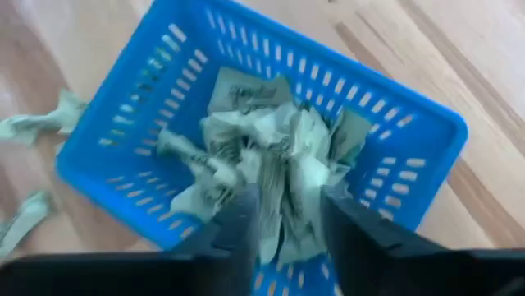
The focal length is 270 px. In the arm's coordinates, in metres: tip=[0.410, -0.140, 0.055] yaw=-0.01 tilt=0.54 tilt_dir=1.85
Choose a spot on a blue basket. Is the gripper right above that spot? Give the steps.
Blue basket: at (198, 35)
Spot straight below the gripper: (295, 193)
Gap right in the picture ≈ -0.056 m
Gap up in the picture ≈ 0.091 m
Picture right, in the arm's axes = (cos(yaw), sin(yaw)) = (cos(-0.01), sin(-0.01)) = (1.000, -0.010)
Picture up, in the arm's axes = (-sin(yaw), cos(yaw)) = (0.010, 1.000)
Move = gap right × picture right + gap up × picture up = -0.056 × (1.000, -0.010) + 0.091 × (0.010, 1.000) = (-0.055, 0.092) m
Goal = tip + move = (0.410, -0.140) + (-0.055, 0.092) = (0.355, -0.048) m
Length of the move = √((-0.055)² + 0.092²) = 0.107 m
Lined up (within 0.02 m)? 0.107 ≥ 0.02, so no
